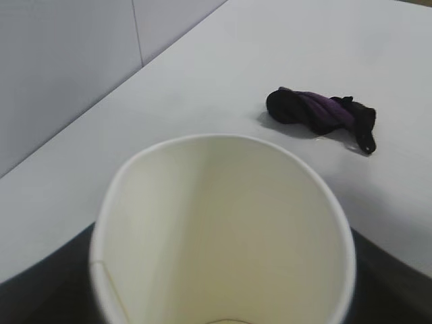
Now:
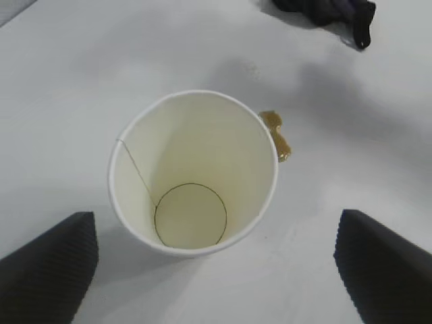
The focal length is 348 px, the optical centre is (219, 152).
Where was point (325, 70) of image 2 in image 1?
[333, 178]
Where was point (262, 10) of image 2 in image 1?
[263, 124]
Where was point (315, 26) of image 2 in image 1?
[317, 135]
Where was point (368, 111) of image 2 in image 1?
[387, 219]
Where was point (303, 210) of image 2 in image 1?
out of view
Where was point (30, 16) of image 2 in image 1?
[44, 154]
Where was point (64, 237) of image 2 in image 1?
on the gripper
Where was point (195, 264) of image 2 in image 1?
out of view
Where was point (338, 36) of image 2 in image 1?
[342, 143]
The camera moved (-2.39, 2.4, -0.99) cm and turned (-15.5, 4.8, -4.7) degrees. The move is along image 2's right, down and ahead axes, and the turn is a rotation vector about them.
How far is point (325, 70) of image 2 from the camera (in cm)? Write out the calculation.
In image 1: (333, 178)
Lens distortion: small
Corrected for the turn = (333, 178) rotated by (15.5, -4.8, 4.7) degrees = (304, 92)
Disparity in y = 92 − 70 = 22 px
Pixels from centre = 92 − 152 = -60 px
Depth = (focal length × move down − pixels from centre × move ahead) / disparity = (348 × 2.4 − (-60) × (-0.99)) / 22 = (835.2 − 59.4) / 22 = 775.8 / 22 = 35.3 cm
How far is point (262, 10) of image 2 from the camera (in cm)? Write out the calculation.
In image 1: (263, 124)
Lens distortion: small
Corrected for the turn = (263, 124) rotated by (15.5, -4.8, 4.7) degrees = (241, 28)
Disparity in x = 241 − 262 = -21 px
Pixels from centre = 241 − 219 = 22 px
Depth = (focal length × move right − pixels from centre × move ahead) / disparity = (348 × (-2.39) − 22 × (-0.99)) / (-21) = (-831.72 − (-21.78)) / (-21) = -809.94 / (-21) = 38.6 cm
